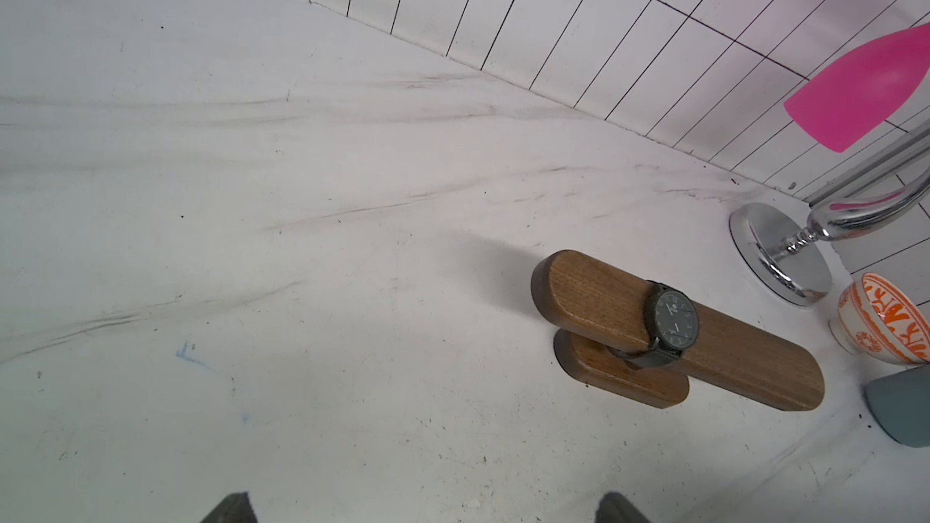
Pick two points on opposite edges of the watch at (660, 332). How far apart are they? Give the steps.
Actual span ≈ 5.6 cm
Edge pixels: (640, 367), (684, 294)
Span in pixels = √((684 − 640)² + (367 − 294)²) = 85 px
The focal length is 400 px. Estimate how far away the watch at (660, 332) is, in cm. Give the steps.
Distance from the camera = focal length × actual span / span in pixels = 400 × 5.6 / 85 = 26.4 cm
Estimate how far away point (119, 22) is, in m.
0.33
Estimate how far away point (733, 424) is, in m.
0.38
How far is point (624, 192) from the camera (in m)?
0.49
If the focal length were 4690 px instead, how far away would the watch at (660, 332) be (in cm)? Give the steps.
Distance from the camera = focal length × actual span / span in pixels = 4690 × 5.6 / 85 = 309.0 cm
